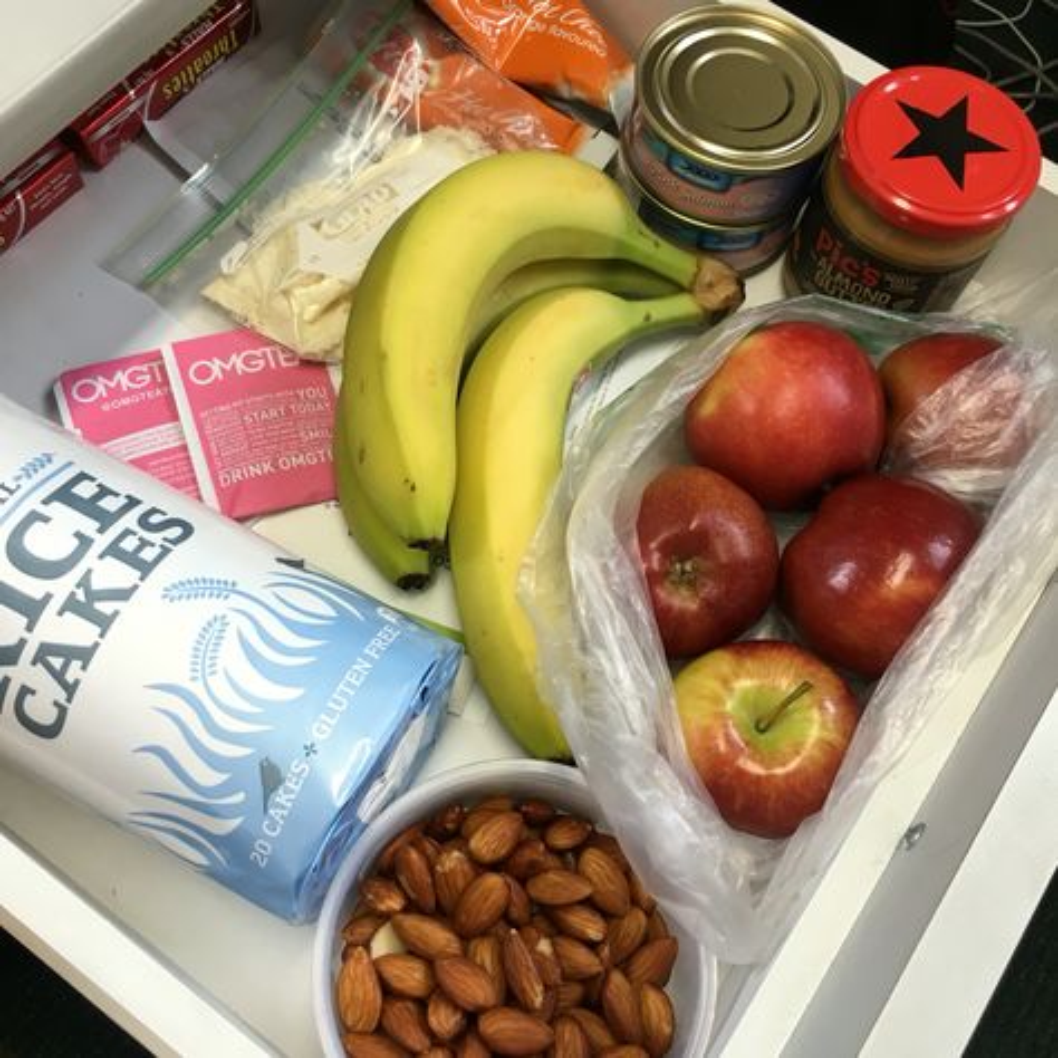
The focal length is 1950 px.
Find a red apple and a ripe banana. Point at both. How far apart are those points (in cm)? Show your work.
Red apple: at (871, 568), depth: about 69.2 cm
Ripe banana: at (525, 476), depth: about 71.6 cm
Difference in the image plane: about 12.7 cm
Depth difference = 71.6 - 69.2 = 2.4 cm
Total distance = sqrt(difference in the image plane^2 + depth difference^2) = sqrt(12.7^2 + 2.4^2) = 12.9 cm
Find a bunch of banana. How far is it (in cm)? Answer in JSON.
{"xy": [496, 385], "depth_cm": 73.0}
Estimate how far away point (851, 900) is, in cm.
63.8
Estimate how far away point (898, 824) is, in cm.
65.4
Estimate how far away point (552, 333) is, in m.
0.741
